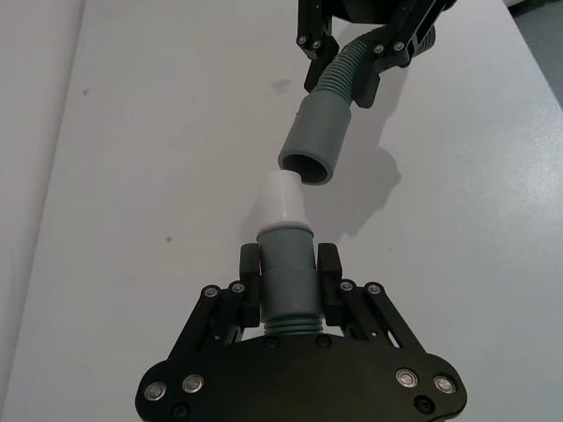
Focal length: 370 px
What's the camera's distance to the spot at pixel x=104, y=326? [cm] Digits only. 31.2
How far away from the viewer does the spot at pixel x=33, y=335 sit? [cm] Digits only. 32.8
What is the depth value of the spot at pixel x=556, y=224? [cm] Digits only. 24.3
